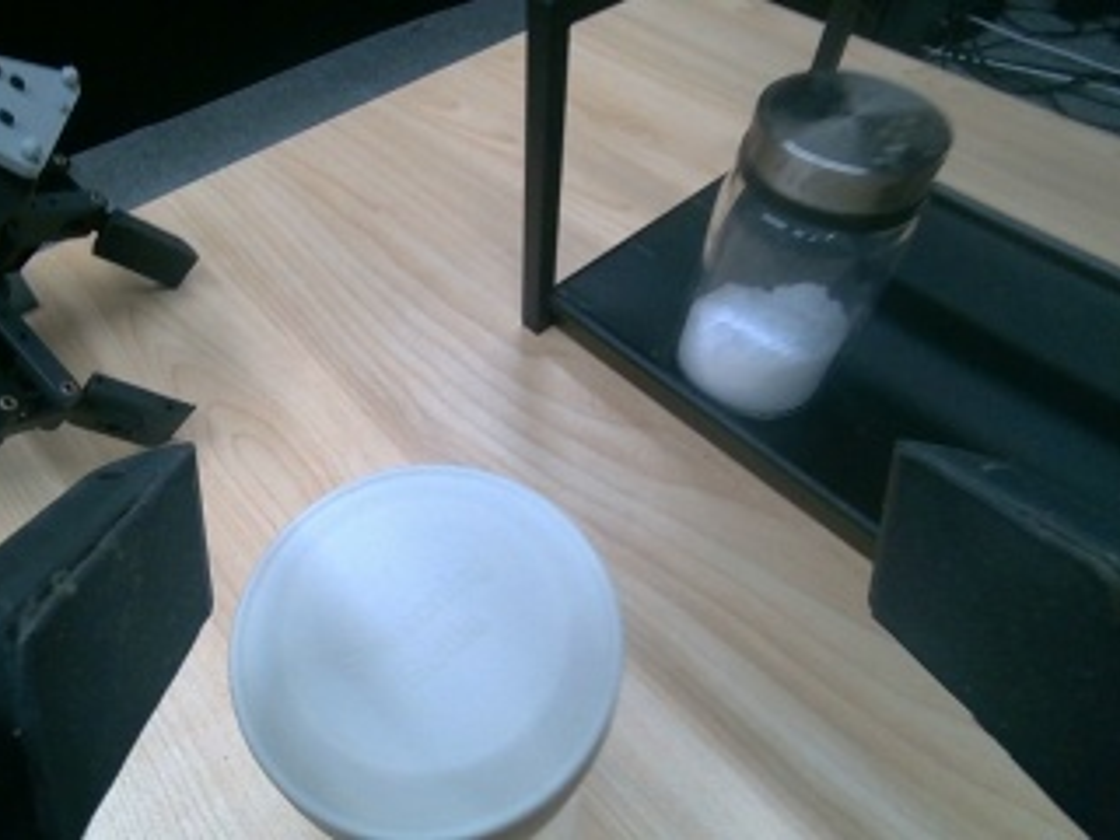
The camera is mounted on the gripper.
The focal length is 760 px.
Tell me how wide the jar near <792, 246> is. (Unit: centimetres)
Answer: about 6 cm
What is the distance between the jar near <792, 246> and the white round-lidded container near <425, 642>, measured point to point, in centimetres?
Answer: about 17 cm
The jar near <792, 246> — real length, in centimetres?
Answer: about 11 cm
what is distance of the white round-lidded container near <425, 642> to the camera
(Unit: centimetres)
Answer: about 10 cm
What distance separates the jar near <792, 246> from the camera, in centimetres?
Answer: about 22 cm
